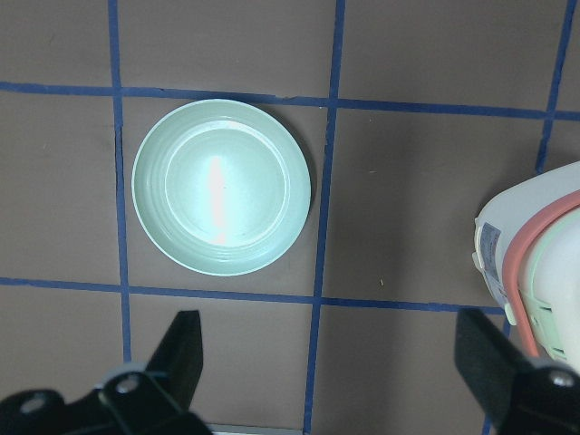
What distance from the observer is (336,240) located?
1.637ft

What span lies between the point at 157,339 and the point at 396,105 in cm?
40.4

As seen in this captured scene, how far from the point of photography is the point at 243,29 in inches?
18.13

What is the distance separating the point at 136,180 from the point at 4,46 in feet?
0.689

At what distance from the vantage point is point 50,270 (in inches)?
20.20

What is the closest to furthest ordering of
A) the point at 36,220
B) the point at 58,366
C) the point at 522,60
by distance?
1. the point at 522,60
2. the point at 36,220
3. the point at 58,366

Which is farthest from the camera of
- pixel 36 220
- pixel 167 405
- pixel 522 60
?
pixel 36 220

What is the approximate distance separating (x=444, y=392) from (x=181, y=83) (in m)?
0.492

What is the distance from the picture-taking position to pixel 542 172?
0.479m

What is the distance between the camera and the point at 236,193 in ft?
1.603

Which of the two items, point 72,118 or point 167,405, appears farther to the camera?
point 72,118

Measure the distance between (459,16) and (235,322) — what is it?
0.436 m

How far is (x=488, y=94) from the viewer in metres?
0.467

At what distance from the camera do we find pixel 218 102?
0.465 meters

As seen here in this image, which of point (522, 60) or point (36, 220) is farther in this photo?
point (36, 220)

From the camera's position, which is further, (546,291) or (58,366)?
(58,366)

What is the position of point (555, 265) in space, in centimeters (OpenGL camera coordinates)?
(19.5, -3.6, -31.2)

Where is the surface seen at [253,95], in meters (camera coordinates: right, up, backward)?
(-0.046, 0.136, -0.472)

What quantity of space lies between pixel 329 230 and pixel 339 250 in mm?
27

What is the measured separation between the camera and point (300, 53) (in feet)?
1.521

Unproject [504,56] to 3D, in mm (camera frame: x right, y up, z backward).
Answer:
(232, 176, -460)

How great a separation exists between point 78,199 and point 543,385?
1.673ft

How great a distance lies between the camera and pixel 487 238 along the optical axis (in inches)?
17.25
